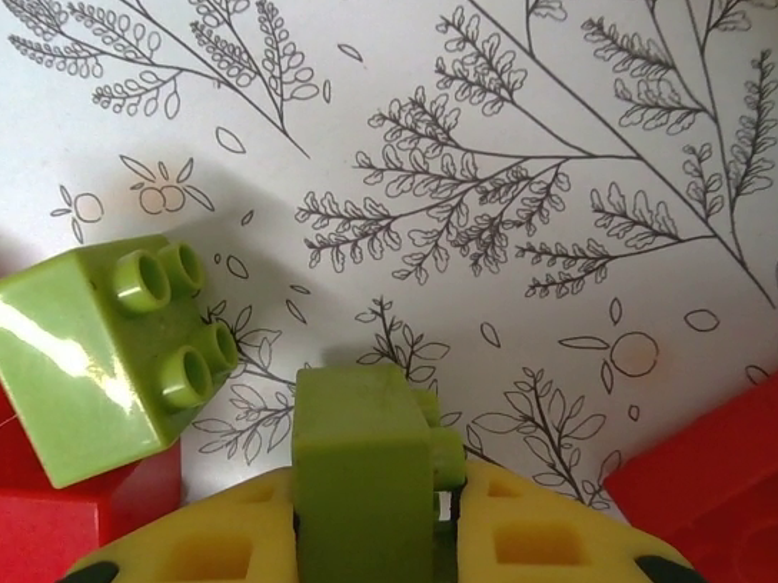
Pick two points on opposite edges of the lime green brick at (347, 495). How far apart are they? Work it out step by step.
Actual size ≈ 1.9 cm
Edges: (295, 495), (438, 495)
Size in the image = 438 - 295 = 143 px
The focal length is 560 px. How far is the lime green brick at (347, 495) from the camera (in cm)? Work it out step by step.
Distance = focal length × actual size / size in the image = 560 × 1.9 / 143 = 7.4 cm
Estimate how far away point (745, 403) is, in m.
0.102
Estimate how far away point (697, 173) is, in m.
0.101
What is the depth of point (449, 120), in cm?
10.1
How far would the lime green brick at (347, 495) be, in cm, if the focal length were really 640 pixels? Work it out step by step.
Distance = focal length × actual size / size in the image = 640 × 1.9 / 143 = 8.5 cm
